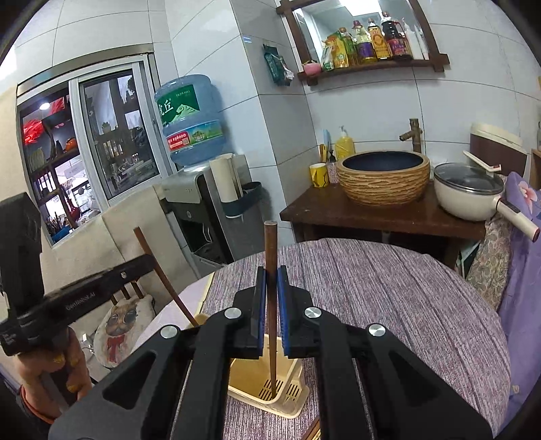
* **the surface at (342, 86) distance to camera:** 83.5 centimetres.
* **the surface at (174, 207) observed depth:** 91.4 centimetres.
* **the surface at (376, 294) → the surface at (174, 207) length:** 88.8 centimetres.
